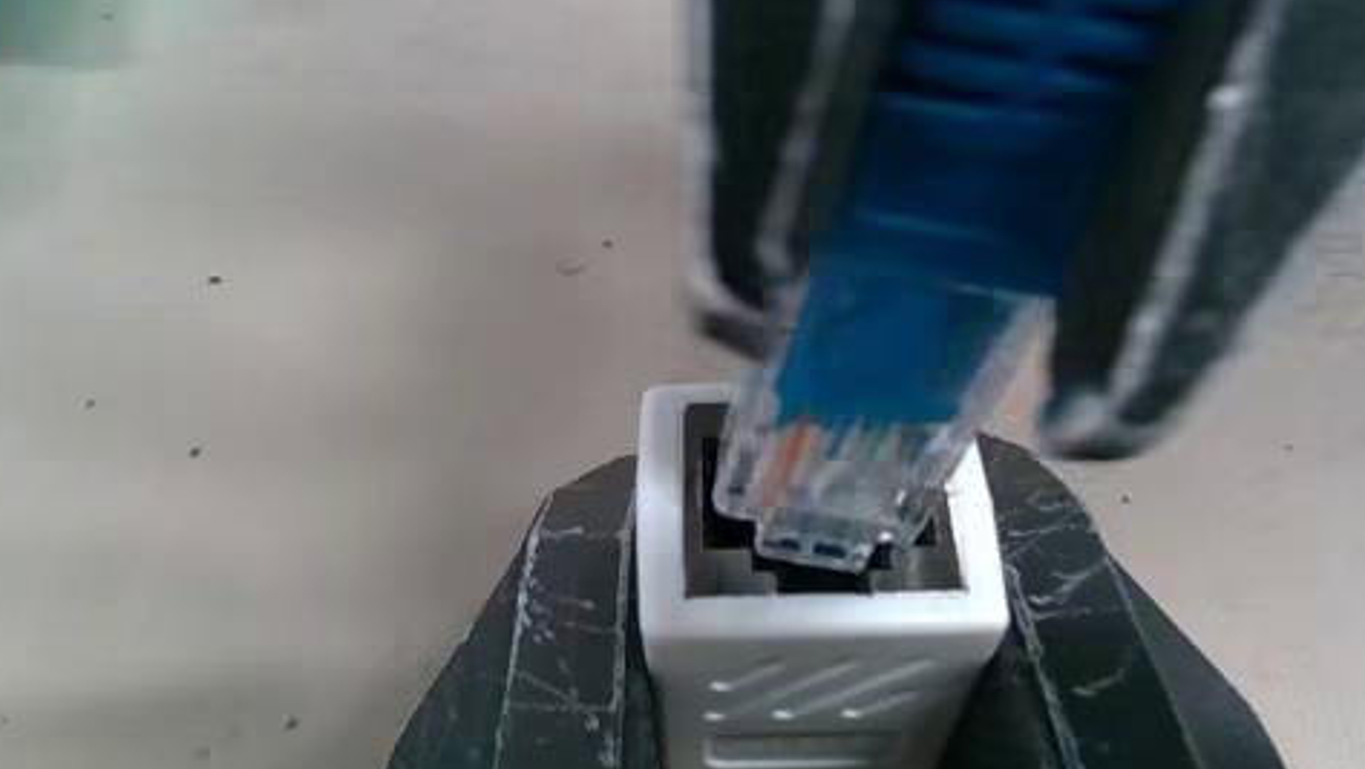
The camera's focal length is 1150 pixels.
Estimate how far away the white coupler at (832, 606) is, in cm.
7.0
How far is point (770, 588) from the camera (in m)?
0.071
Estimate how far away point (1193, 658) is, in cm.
6.6
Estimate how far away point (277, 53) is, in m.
0.142
